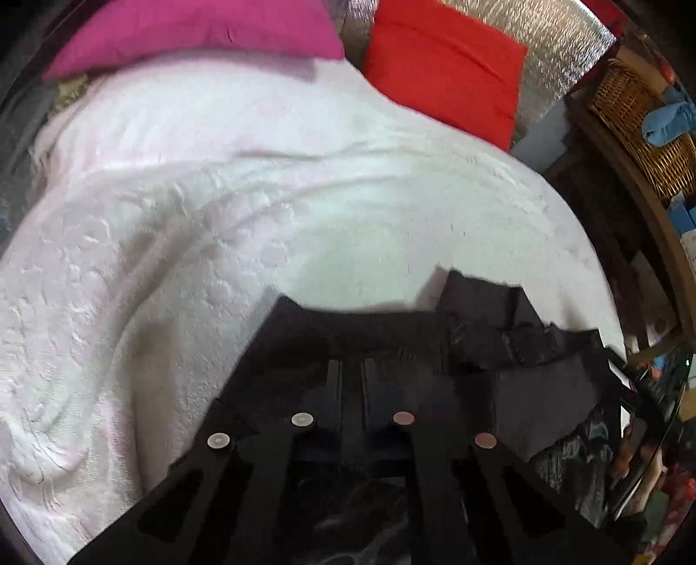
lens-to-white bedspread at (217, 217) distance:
194 mm
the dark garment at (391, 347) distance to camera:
169 mm
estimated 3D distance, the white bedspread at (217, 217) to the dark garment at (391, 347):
169 mm
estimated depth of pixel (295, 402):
136 mm
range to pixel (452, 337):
180 mm
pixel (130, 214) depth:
177 mm
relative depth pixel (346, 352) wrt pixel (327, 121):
-92 mm
